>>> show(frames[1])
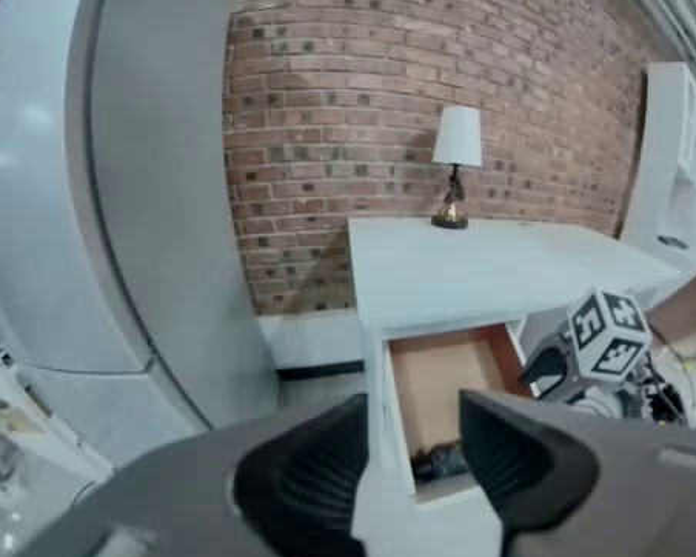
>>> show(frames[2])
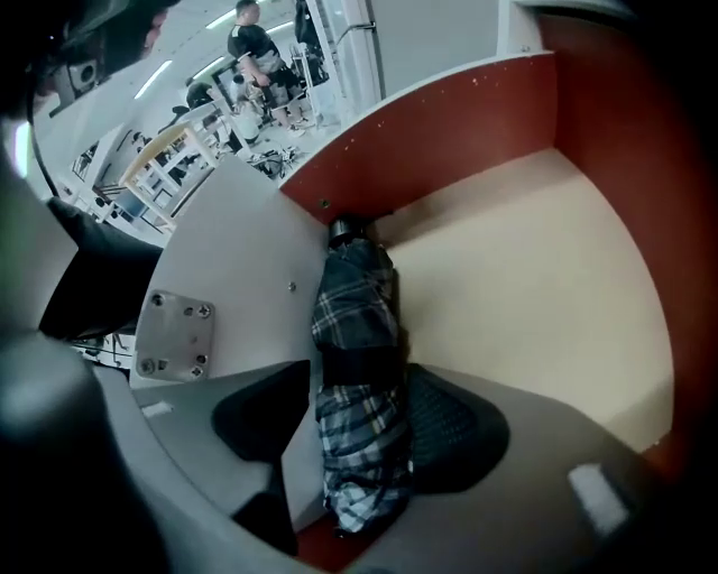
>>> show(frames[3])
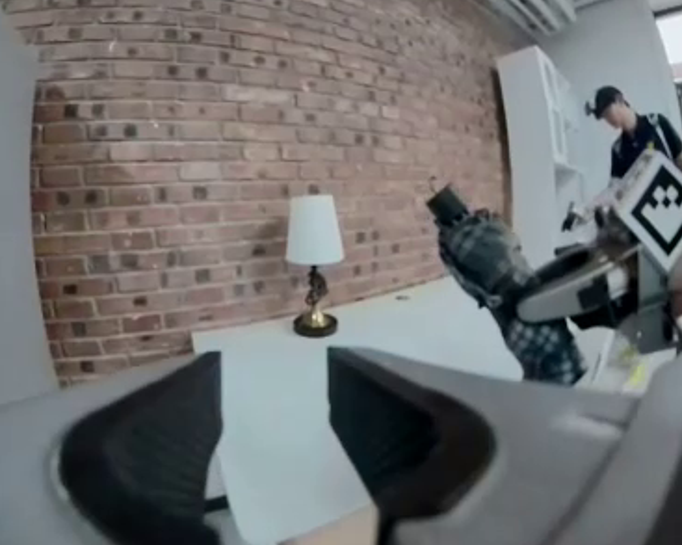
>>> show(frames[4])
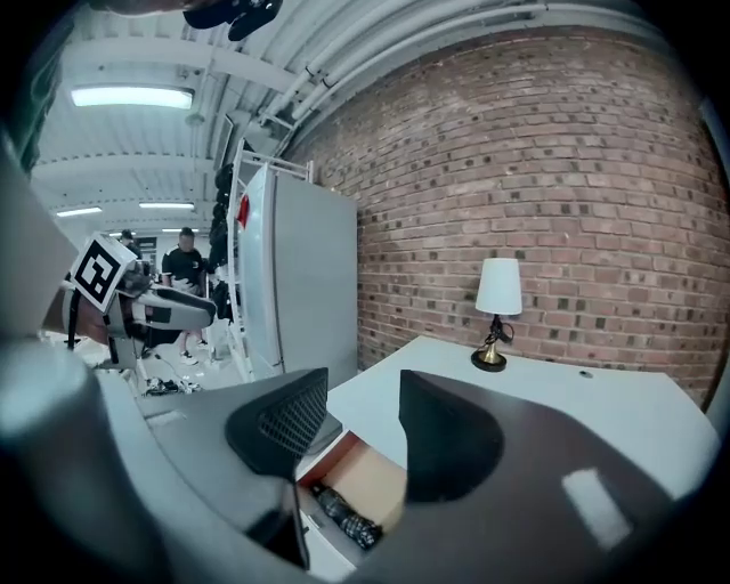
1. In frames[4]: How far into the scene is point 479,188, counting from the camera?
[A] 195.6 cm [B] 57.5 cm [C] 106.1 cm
[B] 57.5 cm
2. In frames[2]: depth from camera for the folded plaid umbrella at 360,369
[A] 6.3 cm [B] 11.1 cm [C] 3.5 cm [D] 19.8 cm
[B] 11.1 cm
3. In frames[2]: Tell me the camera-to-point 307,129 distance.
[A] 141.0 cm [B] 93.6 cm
[A] 141.0 cm
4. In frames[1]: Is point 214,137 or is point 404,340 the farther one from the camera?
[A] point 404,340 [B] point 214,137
[B] point 214,137
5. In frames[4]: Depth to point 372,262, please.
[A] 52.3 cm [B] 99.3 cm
[B] 99.3 cm
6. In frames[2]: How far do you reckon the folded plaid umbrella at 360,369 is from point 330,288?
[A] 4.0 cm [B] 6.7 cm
[B] 6.7 cm
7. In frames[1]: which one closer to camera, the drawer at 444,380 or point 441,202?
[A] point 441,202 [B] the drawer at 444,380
[B] the drawer at 444,380
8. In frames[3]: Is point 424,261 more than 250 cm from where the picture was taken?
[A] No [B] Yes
[A] No
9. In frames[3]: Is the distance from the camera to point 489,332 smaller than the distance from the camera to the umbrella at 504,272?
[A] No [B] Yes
[A] No
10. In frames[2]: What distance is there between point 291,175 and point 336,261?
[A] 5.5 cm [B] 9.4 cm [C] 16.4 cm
[B] 9.4 cm
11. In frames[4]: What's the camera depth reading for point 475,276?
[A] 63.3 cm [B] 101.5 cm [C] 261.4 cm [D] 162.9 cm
[A] 63.3 cm
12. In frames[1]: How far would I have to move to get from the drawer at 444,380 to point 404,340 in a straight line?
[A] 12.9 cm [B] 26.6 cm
[A] 12.9 cm
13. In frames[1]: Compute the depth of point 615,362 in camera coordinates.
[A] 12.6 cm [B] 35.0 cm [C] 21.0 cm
[A] 12.6 cm
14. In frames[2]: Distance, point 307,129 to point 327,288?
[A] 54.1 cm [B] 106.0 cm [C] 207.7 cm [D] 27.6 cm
[C] 207.7 cm
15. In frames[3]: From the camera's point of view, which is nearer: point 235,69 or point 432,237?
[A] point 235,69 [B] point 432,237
[A] point 235,69
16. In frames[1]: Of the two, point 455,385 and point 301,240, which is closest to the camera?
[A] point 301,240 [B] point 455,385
[B] point 455,385
